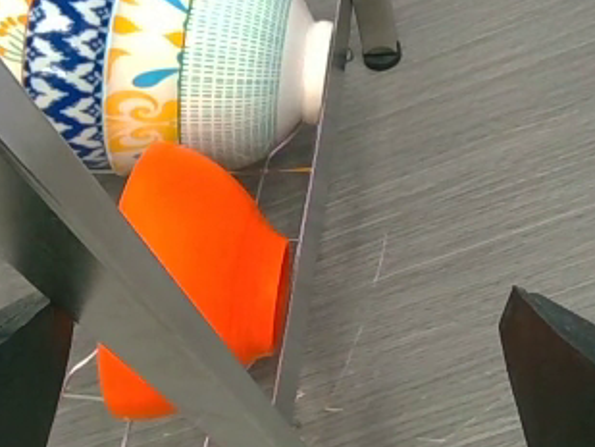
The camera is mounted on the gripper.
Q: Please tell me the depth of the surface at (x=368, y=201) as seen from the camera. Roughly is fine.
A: about 40 centimeters
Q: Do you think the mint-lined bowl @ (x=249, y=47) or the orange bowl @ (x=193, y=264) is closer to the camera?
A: the orange bowl
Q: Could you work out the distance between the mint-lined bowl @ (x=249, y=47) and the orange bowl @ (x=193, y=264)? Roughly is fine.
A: about 10 centimeters
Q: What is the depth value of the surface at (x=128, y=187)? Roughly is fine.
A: about 27 centimeters
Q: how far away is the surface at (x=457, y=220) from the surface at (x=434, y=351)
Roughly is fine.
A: about 7 centimeters
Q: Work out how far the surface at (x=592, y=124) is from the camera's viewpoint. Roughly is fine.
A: about 39 centimeters
